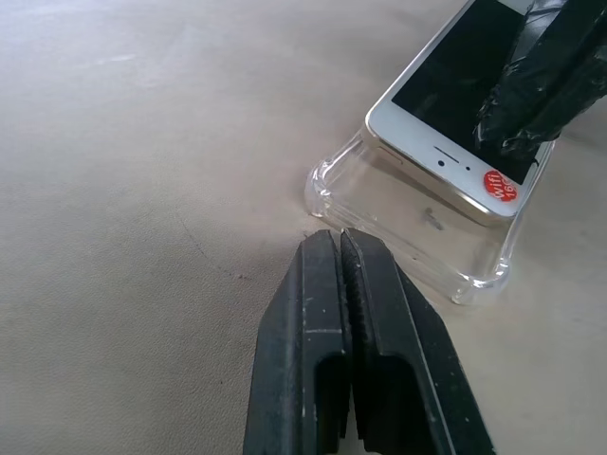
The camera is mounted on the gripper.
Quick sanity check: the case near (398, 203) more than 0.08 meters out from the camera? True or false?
true
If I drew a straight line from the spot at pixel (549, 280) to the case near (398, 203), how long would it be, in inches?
1.9
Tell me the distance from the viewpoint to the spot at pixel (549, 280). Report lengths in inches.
4.2
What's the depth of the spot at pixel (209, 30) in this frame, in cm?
14.4
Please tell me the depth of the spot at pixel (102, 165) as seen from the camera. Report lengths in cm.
10.8
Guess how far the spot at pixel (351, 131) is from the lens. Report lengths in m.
0.128
